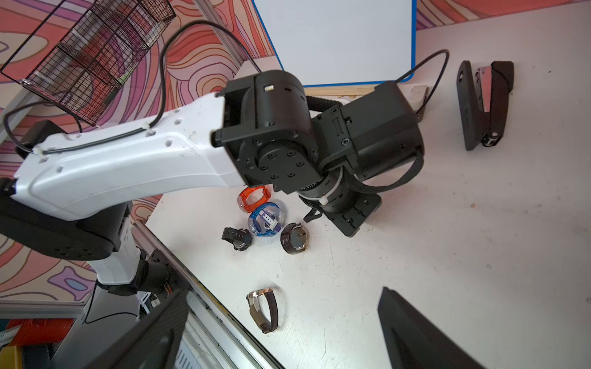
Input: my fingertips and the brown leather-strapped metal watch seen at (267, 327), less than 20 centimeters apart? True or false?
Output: False.
